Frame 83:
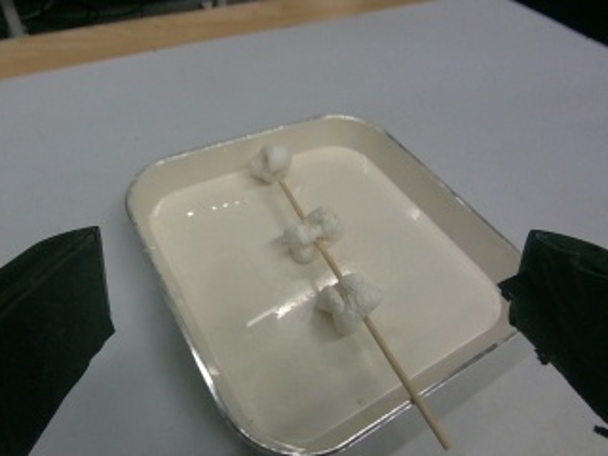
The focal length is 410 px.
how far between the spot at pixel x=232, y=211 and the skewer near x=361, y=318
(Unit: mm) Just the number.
84
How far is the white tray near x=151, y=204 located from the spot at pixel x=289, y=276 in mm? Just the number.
77
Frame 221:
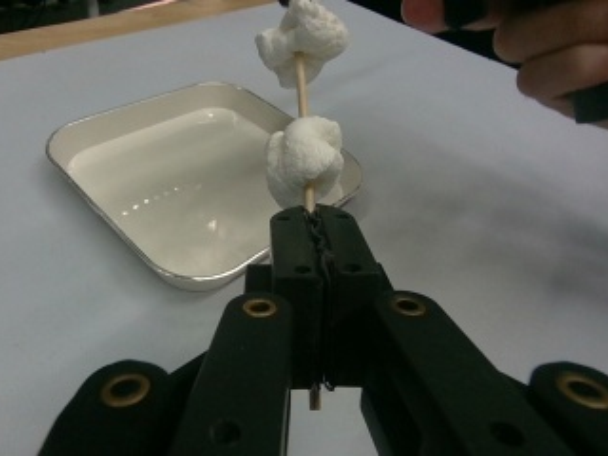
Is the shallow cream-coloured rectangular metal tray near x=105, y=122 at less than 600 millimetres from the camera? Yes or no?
yes
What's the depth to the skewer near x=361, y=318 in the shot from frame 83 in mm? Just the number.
177
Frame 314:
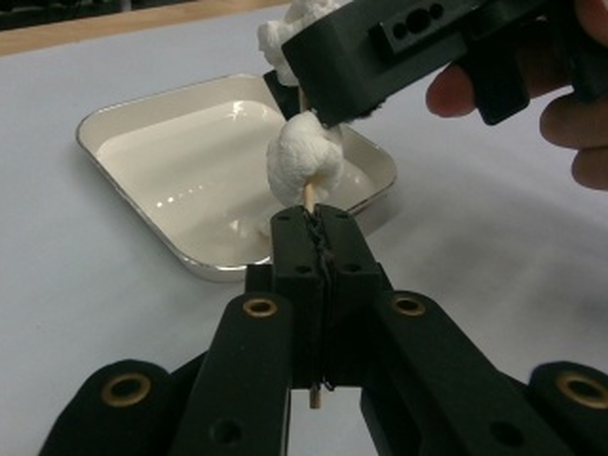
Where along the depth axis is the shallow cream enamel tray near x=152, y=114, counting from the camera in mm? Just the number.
268
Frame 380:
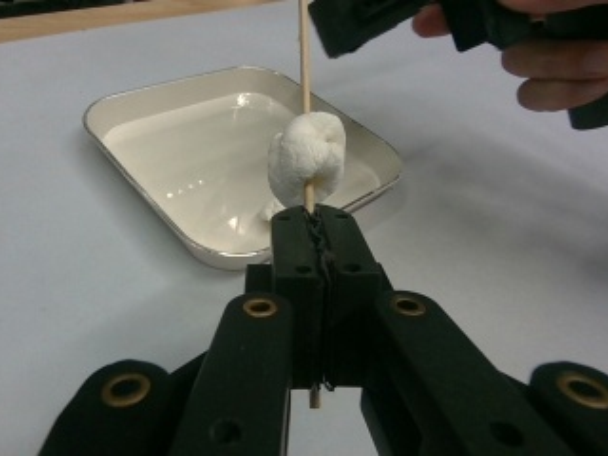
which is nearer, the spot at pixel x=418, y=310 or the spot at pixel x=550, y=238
spot at pixel x=418, y=310
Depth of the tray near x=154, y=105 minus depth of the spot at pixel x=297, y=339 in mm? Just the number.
186
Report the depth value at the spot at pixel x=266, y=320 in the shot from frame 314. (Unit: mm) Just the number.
69
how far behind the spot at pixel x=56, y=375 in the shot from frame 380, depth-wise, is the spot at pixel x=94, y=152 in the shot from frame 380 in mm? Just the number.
90
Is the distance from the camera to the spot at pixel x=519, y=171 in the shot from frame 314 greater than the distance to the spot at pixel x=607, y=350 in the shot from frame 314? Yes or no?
yes
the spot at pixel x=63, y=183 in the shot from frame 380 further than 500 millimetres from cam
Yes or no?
no
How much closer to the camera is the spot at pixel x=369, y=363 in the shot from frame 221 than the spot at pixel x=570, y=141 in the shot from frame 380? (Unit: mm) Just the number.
285
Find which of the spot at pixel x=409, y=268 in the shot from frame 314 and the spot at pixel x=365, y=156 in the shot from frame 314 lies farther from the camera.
spot at pixel x=365, y=156 in the shot from frame 314
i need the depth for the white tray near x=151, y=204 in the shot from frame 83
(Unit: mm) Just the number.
199
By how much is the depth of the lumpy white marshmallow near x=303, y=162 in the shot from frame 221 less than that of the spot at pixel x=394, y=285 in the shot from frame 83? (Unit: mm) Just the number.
77
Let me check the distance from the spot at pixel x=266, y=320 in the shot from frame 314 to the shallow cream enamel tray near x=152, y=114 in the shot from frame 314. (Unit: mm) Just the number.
238
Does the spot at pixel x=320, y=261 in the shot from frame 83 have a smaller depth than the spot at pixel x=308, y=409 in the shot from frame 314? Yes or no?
no
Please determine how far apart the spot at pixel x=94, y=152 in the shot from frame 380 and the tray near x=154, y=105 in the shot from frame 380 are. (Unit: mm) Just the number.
55
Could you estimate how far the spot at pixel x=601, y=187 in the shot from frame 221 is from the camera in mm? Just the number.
339
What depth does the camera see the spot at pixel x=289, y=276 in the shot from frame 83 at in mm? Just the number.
190
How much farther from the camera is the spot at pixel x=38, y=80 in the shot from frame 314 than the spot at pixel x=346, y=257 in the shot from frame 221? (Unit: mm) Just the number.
206
